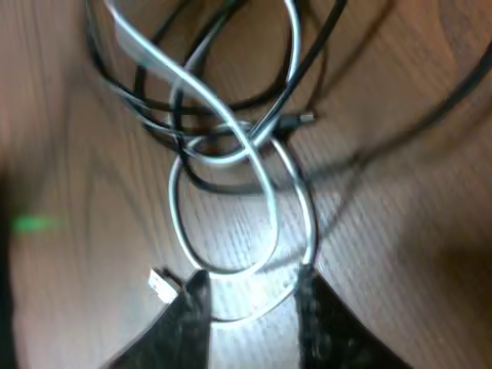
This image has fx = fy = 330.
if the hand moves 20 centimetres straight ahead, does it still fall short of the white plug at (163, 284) No.
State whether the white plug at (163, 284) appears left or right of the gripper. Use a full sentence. The white plug at (163, 284) is positioned to the gripper's left.
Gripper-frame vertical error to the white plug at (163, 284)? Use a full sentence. The TCP, moving up or down in gripper coordinates to center on the white plug at (163, 284), needs to go 7.0 centimetres down.
